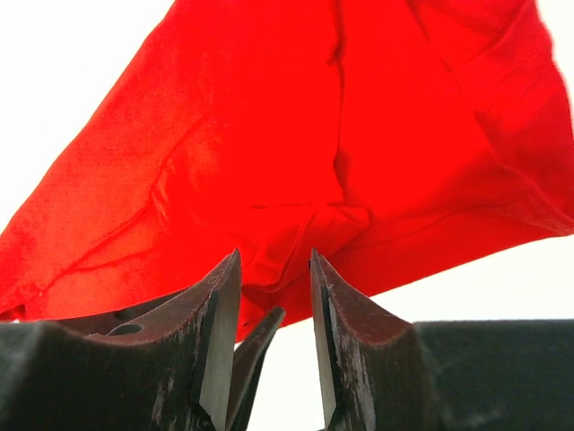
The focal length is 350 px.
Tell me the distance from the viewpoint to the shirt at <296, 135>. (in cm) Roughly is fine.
24 centimetres.

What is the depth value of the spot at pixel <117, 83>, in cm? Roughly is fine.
31 centimetres.

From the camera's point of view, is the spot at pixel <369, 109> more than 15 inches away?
Nope.

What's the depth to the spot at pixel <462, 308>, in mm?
224 millimetres.

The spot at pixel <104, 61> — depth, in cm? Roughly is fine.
31 centimetres.

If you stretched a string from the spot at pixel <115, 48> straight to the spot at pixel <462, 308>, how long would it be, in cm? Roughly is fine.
34 centimetres.

